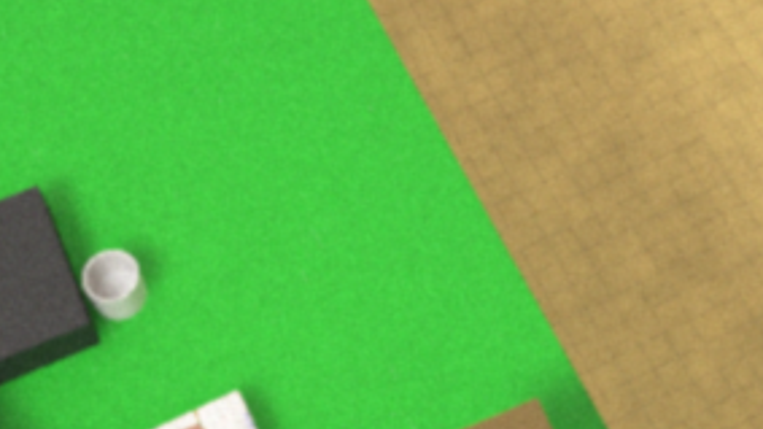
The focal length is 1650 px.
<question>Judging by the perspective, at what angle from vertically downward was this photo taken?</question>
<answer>25°</answer>
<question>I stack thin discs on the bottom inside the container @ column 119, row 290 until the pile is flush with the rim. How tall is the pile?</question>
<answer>3 centimetres</answer>
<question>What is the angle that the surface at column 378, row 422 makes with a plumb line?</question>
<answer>90°</answer>
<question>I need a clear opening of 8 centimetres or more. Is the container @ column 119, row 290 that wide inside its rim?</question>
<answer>no</answer>
